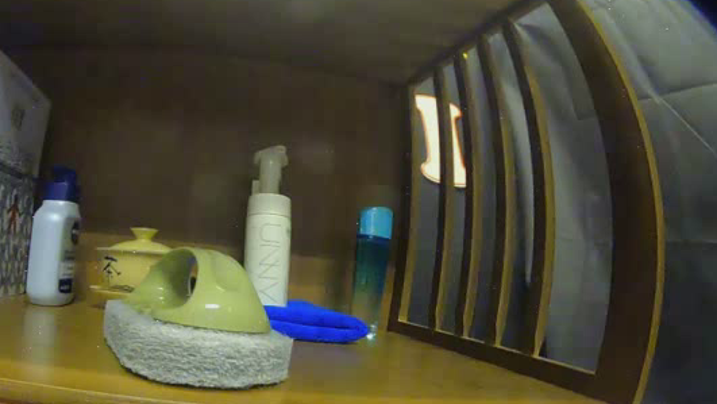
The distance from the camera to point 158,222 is 17.9 inches.
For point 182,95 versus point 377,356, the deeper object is point 182,95.
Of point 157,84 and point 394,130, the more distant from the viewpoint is point 394,130.
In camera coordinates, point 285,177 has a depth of 20.6 inches.
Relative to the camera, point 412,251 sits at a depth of 20.5 inches.
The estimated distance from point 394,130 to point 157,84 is 12.0 inches.
